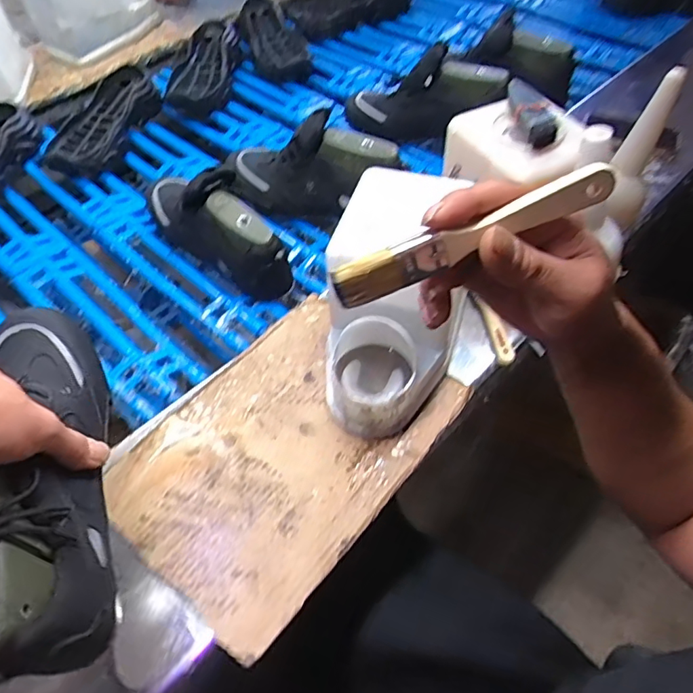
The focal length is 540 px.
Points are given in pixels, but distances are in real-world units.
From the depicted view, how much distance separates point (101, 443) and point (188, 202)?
1.365 feet

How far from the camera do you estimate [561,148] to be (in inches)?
23.74

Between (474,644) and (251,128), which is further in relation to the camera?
(251,128)

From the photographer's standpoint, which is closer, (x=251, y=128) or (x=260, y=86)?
(x=251, y=128)

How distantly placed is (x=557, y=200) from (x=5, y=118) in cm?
109.7

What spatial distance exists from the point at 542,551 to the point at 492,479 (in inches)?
8.46

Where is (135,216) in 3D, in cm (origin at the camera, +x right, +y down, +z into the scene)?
(-34.0, -21.0, 87.4)

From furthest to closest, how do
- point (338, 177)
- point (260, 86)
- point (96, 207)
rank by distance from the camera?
point (260, 86) → point (96, 207) → point (338, 177)

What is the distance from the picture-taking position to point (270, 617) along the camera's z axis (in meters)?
0.462

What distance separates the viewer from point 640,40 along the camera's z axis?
4.117 ft

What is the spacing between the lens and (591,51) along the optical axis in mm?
1196

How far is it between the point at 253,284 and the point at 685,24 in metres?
1.220

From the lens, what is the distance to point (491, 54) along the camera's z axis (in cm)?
99.5

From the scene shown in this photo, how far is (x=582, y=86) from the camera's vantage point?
44.70 inches

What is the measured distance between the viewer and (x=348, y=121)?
3.353 ft

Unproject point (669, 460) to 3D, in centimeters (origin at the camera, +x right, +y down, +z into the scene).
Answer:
(24.9, 8.7, 41.6)

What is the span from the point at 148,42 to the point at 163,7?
0.406 ft

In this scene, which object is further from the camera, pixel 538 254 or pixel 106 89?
pixel 106 89

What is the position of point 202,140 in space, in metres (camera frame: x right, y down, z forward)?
(-0.278, -0.398, 1.043)

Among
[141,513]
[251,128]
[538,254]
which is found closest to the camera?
[538,254]

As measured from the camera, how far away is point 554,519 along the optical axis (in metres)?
1.362

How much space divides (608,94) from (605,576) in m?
1.015

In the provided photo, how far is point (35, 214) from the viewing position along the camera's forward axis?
0.920m
